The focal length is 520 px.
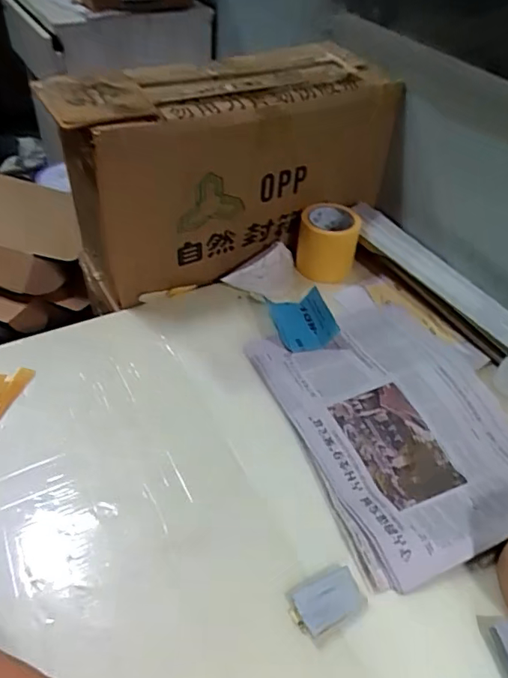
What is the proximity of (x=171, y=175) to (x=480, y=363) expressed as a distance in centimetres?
54.7

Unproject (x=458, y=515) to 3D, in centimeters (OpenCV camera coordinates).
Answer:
(23.5, 20.2, 60.1)

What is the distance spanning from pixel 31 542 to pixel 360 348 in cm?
51.9

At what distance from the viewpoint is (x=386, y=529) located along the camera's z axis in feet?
1.926

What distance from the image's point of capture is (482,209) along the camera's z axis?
1344mm

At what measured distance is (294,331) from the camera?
2.682ft

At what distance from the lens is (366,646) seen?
1.703ft

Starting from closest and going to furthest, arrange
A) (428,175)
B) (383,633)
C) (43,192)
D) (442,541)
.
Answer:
(383,633), (442,541), (428,175), (43,192)

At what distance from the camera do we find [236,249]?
0.919m

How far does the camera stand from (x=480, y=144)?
1149 millimetres

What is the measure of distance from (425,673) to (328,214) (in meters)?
0.723

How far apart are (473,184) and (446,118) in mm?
274

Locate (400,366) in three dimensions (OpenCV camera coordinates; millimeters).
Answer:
(219, 41, 783)

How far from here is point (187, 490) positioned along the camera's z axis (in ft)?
2.068

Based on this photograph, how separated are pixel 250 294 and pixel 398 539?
18.32 inches

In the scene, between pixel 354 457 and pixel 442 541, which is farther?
pixel 354 457

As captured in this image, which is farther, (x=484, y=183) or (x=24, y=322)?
(x=484, y=183)

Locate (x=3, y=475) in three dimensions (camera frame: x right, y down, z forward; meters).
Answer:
(-0.299, 0.162, 0.626)

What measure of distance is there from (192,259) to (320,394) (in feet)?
1.074

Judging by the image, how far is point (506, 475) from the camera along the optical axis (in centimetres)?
64.8

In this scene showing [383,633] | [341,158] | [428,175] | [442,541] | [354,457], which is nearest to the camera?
[383,633]

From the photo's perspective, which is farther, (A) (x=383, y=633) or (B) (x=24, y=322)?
(B) (x=24, y=322)

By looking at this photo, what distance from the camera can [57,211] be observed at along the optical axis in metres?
1.402
